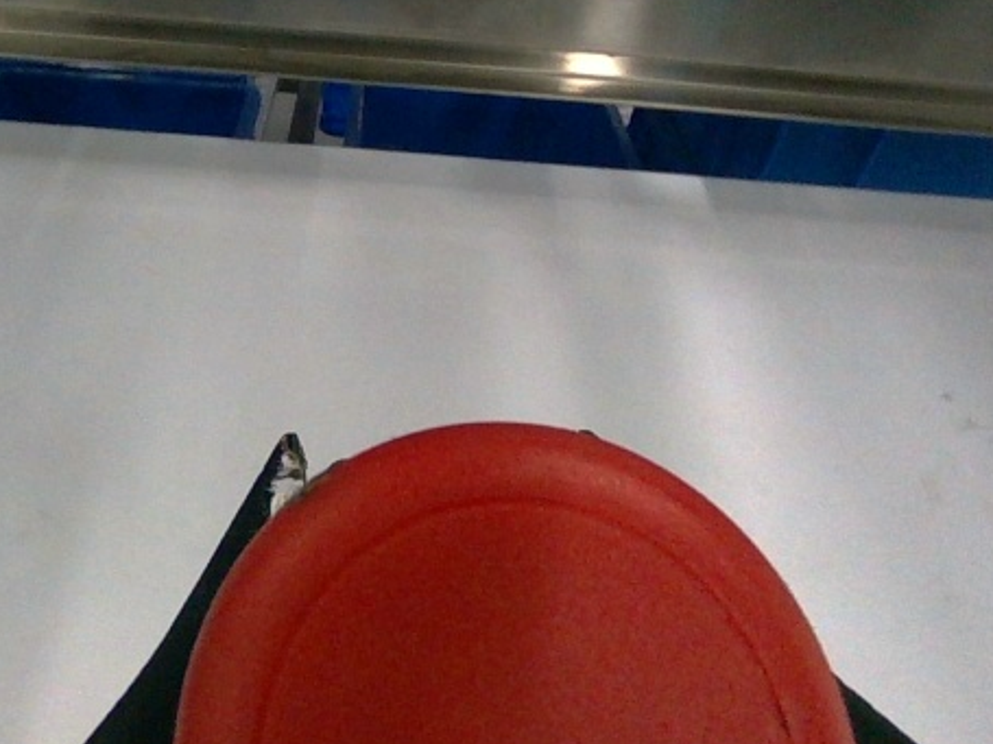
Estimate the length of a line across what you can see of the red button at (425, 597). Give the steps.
True size ≈ 4.7 cm
Edges: (214, 597), (793, 597)
Size in pixels = 793 - 214 = 579 px
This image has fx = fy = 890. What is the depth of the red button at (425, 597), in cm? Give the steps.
Depth = focal length * true size / size in pixels = 890 * 4.7 / 579 = 7.2 cm
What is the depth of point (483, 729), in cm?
6.7
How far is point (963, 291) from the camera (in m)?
0.547
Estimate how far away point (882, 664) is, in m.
0.383
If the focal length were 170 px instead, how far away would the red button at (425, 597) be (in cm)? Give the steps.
Depth = focal length * true size / size in pixels = 170 * 4.7 / 579 = 1.4 cm
